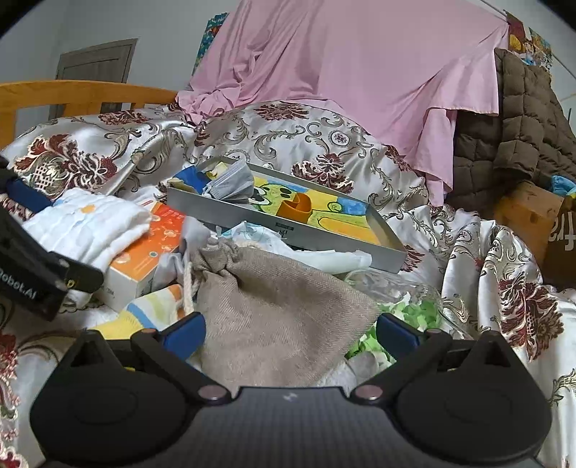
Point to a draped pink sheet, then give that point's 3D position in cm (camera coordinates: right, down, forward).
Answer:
[353, 72], at (25.5, -73.3, 90.2)

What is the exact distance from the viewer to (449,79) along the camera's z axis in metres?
0.654

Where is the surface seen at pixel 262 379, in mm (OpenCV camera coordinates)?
(-16, 71, 135)

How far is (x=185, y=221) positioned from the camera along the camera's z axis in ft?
0.690

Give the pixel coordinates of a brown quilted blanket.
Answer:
[518, 122]

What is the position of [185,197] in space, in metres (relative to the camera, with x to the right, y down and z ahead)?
(-0.138, -0.069, 0.327)

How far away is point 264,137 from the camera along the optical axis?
61.2 cm

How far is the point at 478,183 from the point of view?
2.062 feet

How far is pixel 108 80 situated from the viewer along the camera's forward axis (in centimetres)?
111.0

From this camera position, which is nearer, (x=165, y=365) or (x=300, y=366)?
(x=165, y=365)

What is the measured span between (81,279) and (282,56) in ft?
3.825

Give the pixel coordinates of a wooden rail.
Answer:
[72, 94]

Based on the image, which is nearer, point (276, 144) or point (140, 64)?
point (276, 144)

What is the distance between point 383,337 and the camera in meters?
0.117

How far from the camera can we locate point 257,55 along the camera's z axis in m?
0.943

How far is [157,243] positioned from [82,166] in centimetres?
19.5

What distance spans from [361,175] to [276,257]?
0.497 meters

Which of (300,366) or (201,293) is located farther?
(201,293)

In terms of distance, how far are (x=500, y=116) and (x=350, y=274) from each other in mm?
793

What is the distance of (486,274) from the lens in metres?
0.326
